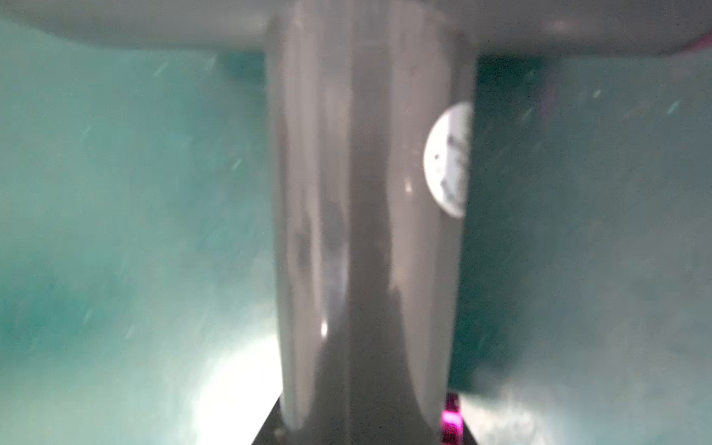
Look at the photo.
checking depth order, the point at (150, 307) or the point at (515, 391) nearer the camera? The point at (515, 391).
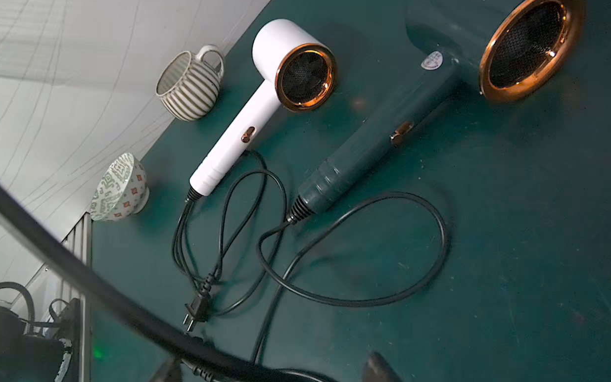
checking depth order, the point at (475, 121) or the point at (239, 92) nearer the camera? The point at (475, 121).
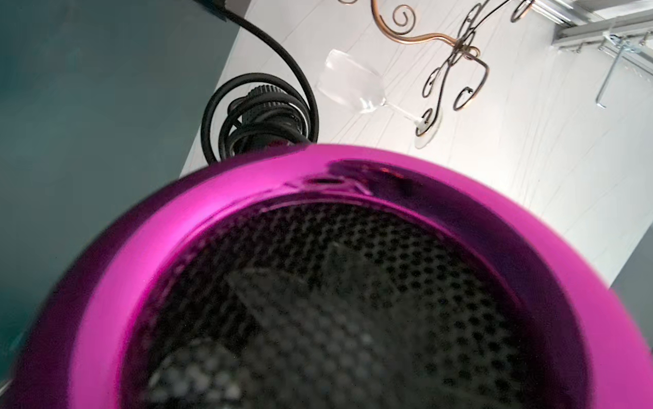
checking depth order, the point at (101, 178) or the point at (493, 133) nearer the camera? The point at (101, 178).
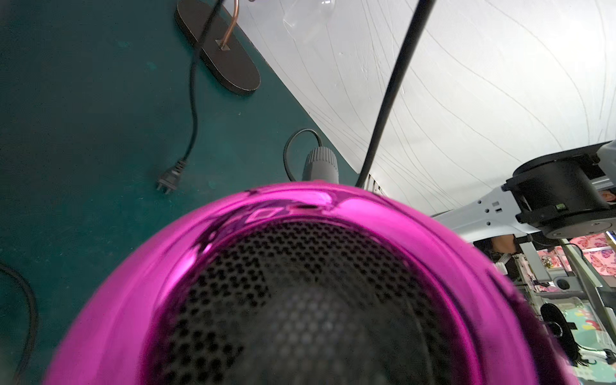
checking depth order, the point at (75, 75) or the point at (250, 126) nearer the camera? The point at (75, 75).
